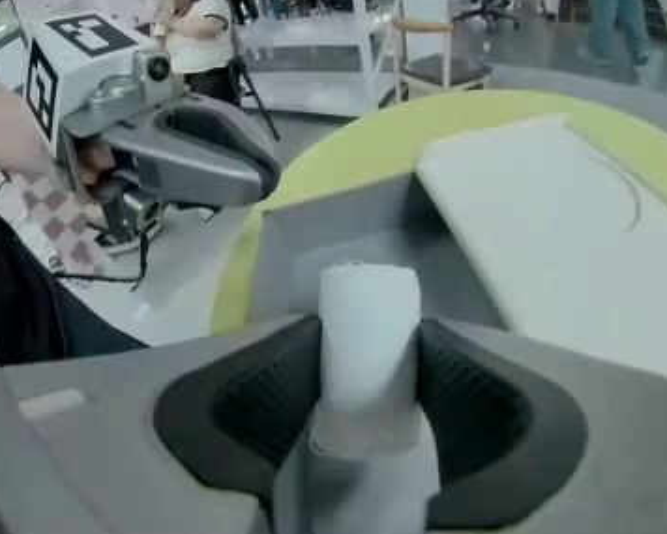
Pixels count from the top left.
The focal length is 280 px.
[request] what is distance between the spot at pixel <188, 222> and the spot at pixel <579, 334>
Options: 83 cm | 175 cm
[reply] 175 cm
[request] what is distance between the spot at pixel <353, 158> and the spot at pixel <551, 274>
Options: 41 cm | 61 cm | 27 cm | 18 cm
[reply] 27 cm
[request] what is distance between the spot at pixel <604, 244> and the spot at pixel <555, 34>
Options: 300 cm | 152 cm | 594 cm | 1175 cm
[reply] 300 cm
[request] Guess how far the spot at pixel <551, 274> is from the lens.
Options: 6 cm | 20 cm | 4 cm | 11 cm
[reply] 11 cm
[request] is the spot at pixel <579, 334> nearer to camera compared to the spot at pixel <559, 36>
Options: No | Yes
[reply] Yes
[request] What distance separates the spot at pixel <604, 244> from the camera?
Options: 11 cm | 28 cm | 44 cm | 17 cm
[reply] 11 cm
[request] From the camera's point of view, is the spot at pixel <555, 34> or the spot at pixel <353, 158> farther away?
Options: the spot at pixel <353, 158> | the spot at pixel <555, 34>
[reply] the spot at pixel <555, 34>
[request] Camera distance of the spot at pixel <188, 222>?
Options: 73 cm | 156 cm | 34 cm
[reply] 156 cm
